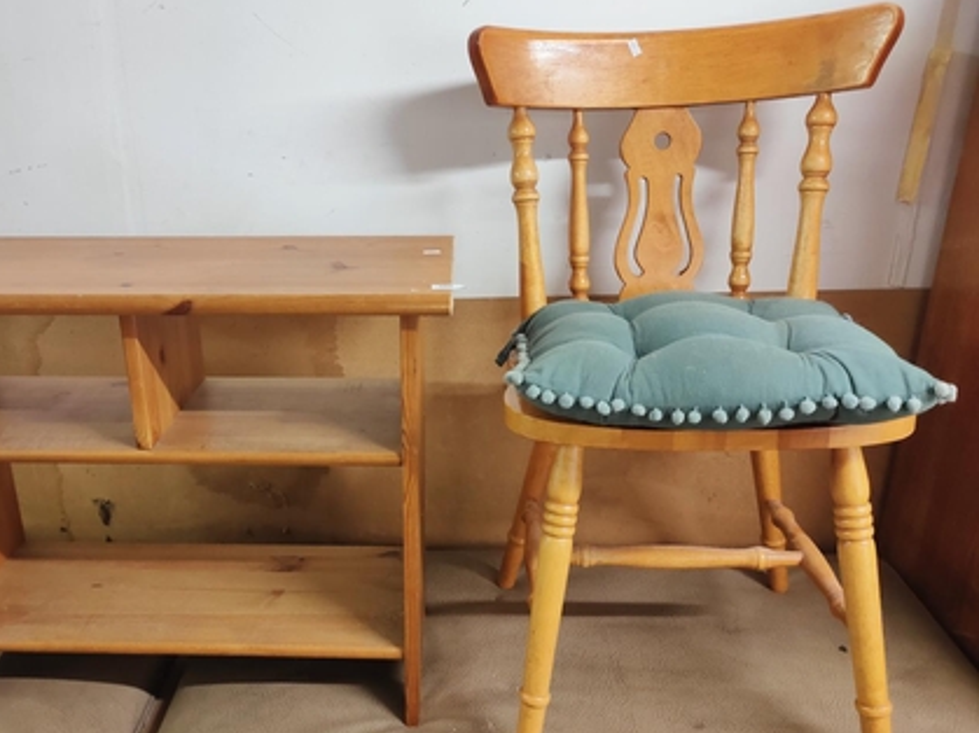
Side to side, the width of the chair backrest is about 42 cm.
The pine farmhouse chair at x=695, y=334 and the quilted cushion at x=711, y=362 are 7 cm apart.
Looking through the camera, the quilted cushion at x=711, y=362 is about 114 cm away.
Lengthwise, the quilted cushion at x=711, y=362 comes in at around 41 cm.
